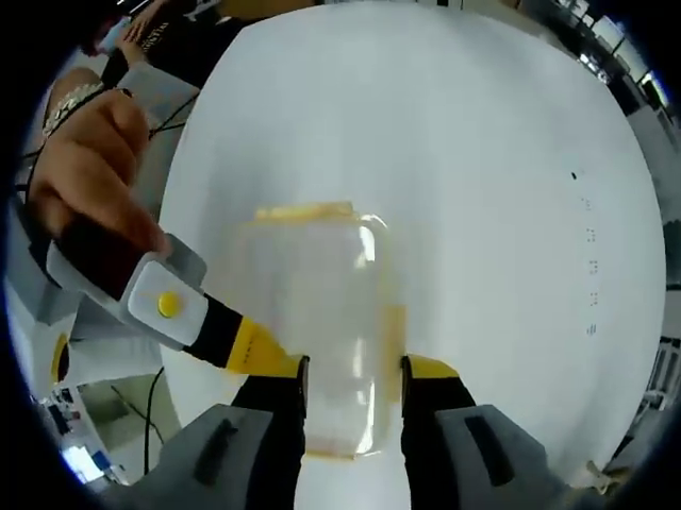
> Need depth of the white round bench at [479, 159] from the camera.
19.4 centimetres
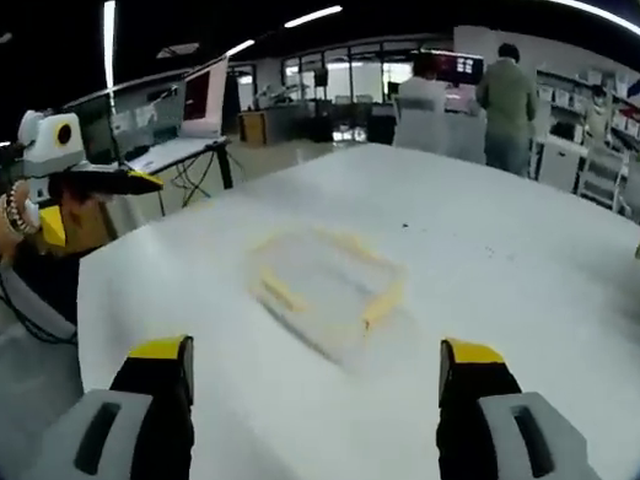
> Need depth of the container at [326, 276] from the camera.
37.8 centimetres
